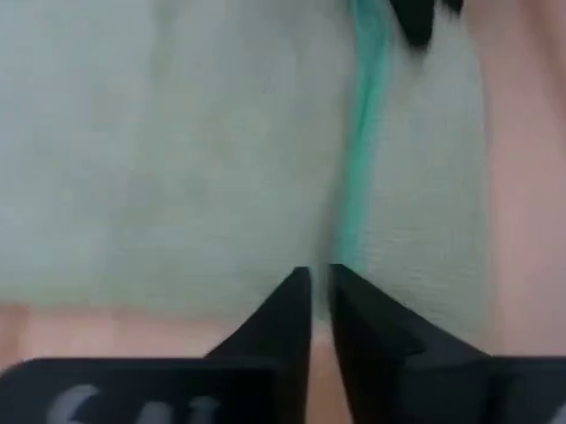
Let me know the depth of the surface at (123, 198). Roughly 6.4 in.
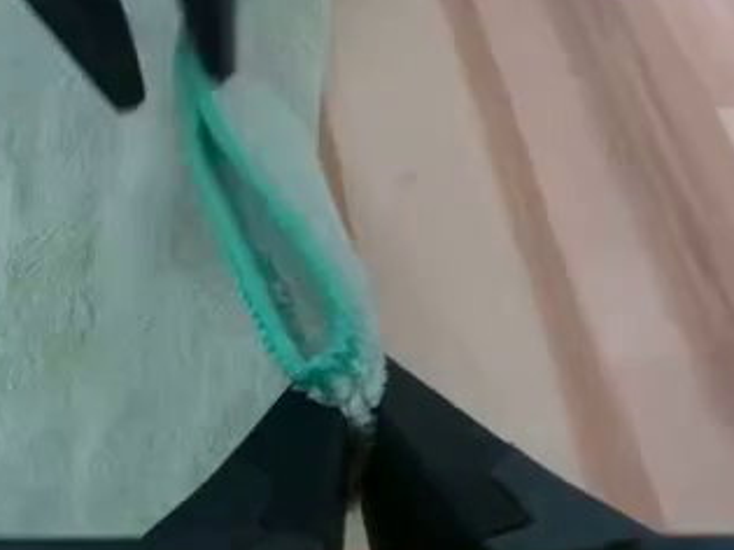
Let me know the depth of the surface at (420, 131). Roughly 7.2 in.
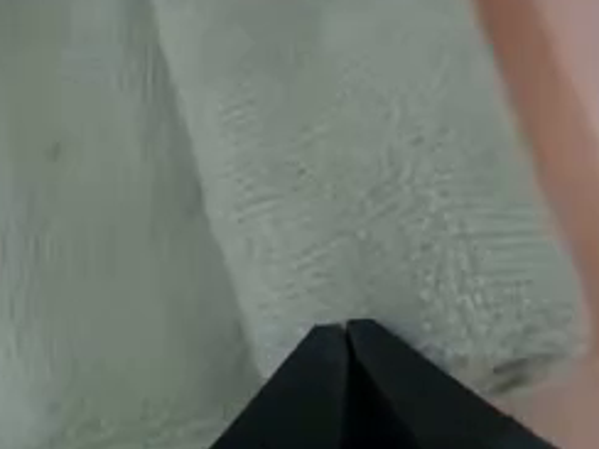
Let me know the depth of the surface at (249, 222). Roughly 5.2 in.
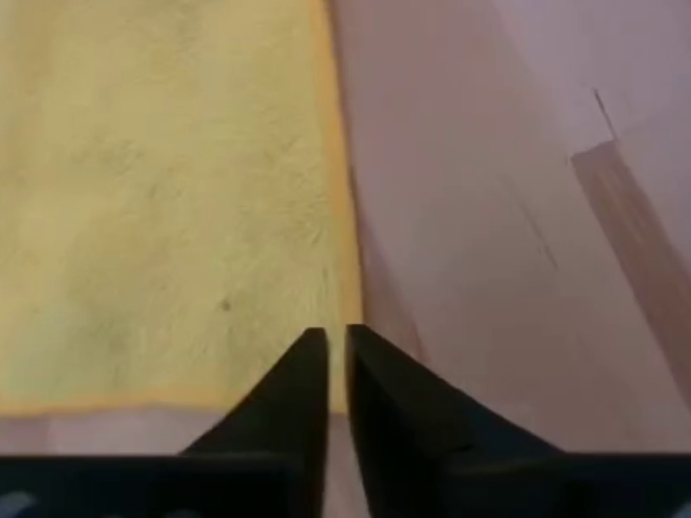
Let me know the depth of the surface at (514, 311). Roughly 4.7 in.
